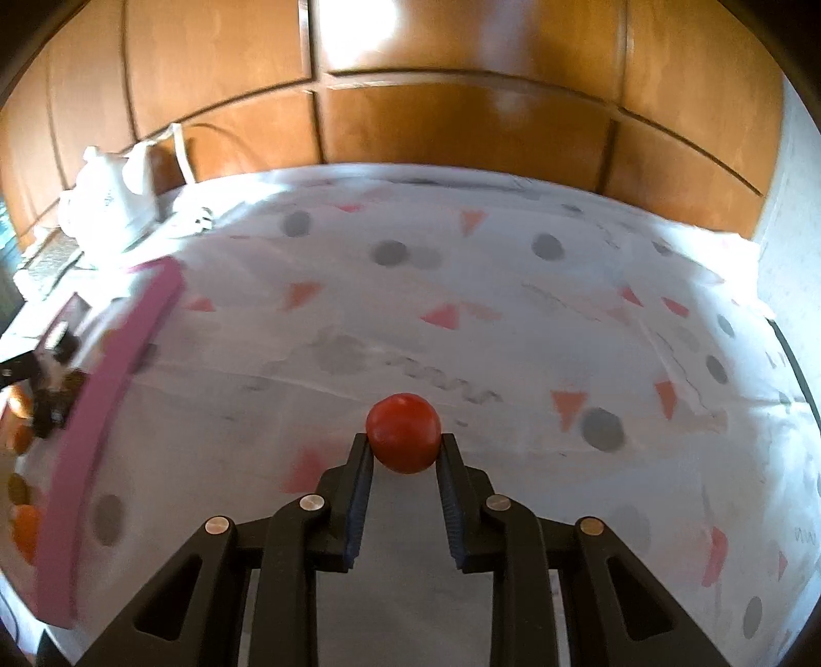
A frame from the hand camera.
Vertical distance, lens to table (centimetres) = 13
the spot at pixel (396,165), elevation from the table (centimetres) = 3
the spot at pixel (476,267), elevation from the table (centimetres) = 0
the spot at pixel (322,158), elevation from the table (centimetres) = 4
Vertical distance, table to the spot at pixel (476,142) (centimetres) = 7
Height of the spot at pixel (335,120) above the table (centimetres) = 10
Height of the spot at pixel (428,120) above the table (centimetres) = 9
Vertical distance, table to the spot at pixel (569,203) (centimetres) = 2
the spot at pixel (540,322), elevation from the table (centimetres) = 0
